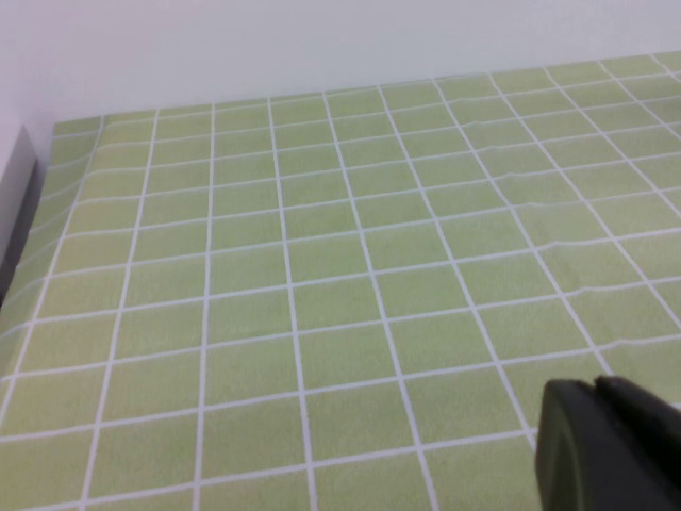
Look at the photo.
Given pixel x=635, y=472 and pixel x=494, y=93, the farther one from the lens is pixel x=494, y=93.
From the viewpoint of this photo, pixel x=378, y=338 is 13in away.
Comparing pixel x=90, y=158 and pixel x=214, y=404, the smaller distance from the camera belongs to pixel x=214, y=404.
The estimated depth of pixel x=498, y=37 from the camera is 22in.
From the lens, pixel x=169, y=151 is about 20in away.
